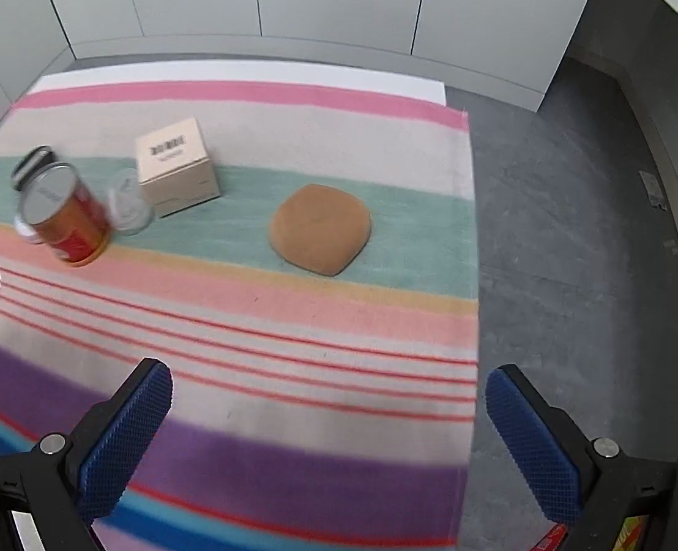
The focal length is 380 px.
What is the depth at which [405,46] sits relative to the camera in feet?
3.111

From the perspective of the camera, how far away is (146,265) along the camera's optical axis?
0.808 ft

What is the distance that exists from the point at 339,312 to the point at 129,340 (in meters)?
0.143

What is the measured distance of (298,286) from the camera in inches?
9.67

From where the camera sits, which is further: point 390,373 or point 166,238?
point 166,238

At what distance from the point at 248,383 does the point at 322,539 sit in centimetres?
10.5

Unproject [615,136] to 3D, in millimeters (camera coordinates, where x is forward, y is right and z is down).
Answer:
(1024, 1007, -484)

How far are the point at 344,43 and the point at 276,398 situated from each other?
3.574ft

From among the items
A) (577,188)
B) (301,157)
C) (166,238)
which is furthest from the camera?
(577,188)

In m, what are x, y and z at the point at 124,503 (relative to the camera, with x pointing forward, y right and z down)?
(0.176, -0.132, 0.146)

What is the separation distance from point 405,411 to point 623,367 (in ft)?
2.652

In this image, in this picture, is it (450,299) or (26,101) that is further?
(26,101)

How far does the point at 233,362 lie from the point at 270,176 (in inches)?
5.70

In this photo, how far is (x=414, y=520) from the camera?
18.5 centimetres

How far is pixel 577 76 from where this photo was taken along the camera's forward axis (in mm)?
1164

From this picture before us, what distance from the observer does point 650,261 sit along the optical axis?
0.813 metres

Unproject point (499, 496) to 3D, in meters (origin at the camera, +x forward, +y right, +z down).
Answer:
(0.605, 0.318, 0.440)

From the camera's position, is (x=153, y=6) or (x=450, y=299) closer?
(x=450, y=299)

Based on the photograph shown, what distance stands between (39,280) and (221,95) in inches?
9.44

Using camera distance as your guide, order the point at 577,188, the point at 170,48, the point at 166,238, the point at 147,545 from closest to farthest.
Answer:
the point at 147,545
the point at 166,238
the point at 577,188
the point at 170,48

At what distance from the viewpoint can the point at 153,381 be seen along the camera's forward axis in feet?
0.308

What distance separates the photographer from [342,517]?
186 mm

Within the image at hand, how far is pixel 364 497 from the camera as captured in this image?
19.1 cm
